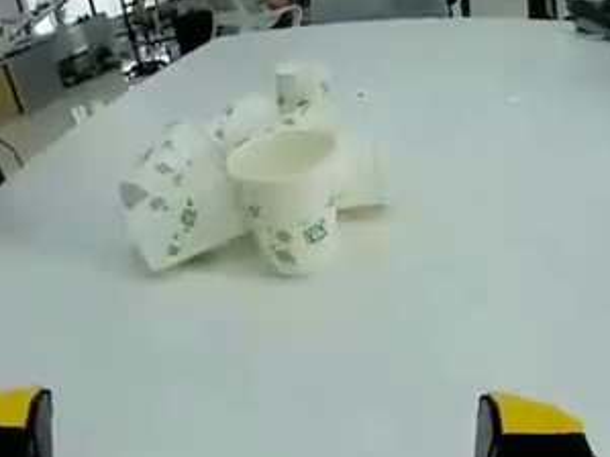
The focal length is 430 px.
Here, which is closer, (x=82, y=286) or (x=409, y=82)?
(x=82, y=286)

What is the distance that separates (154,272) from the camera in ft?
1.044

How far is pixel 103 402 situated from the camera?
220 millimetres

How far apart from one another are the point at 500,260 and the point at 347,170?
0.128m

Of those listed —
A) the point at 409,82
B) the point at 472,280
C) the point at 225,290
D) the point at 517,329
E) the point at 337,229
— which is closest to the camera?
the point at 517,329

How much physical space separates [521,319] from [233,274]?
19.8 centimetres

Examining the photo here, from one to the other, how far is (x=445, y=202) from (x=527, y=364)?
0.538 ft

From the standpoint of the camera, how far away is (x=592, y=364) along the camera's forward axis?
190 millimetres

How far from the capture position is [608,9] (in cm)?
66.3

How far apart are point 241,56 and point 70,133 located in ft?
1.400

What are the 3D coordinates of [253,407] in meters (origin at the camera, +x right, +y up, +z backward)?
(-0.025, -0.096, -0.213)

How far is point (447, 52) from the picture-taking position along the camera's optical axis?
70.0 cm

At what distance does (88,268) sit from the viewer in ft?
1.095

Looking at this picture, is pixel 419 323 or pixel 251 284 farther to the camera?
pixel 251 284

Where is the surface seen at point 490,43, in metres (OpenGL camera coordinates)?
(0.370, 0.347, -0.719)

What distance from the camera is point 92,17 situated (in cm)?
427.3

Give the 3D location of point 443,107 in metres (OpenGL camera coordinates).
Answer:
(0.176, 0.147, -0.498)

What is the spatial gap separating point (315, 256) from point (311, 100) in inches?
6.49

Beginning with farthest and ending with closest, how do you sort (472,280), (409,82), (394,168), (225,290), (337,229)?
1. (409,82)
2. (394,168)
3. (337,229)
4. (225,290)
5. (472,280)

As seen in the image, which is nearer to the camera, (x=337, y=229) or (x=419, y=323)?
(x=419, y=323)

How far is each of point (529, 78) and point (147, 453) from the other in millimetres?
644

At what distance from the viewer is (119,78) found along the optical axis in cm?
415.5

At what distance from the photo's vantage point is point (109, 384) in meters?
0.232
